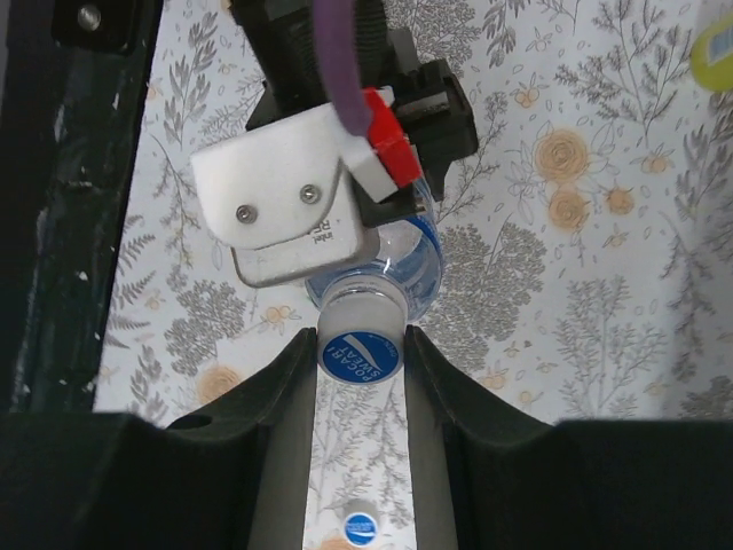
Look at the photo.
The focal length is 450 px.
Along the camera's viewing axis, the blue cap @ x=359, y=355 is 0.14 meters out.
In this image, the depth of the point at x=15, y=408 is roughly 0.39 meters.
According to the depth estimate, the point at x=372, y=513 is 0.35 meters from the camera.
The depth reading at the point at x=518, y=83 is 0.34 meters.
